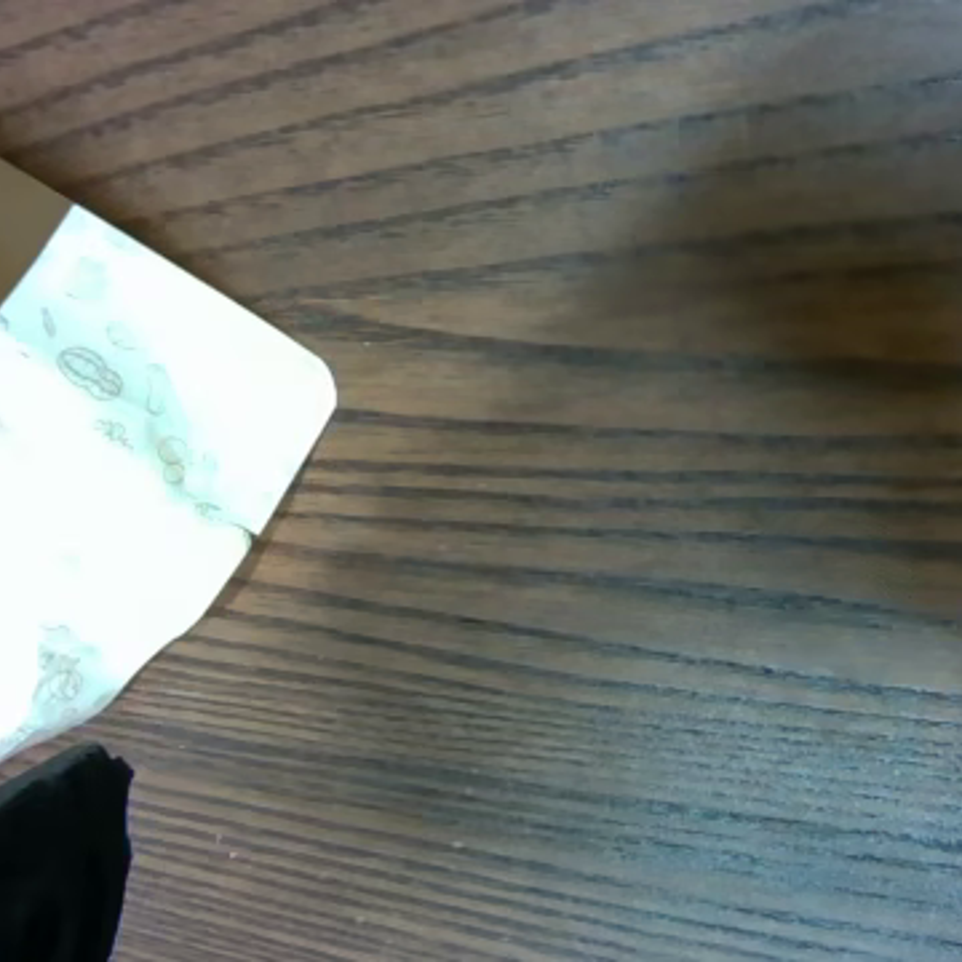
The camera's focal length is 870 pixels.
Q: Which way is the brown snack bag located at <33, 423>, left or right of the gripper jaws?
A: Left
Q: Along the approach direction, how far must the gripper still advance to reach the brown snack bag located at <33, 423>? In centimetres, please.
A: 5.6cm
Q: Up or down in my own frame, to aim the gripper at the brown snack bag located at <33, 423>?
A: Up
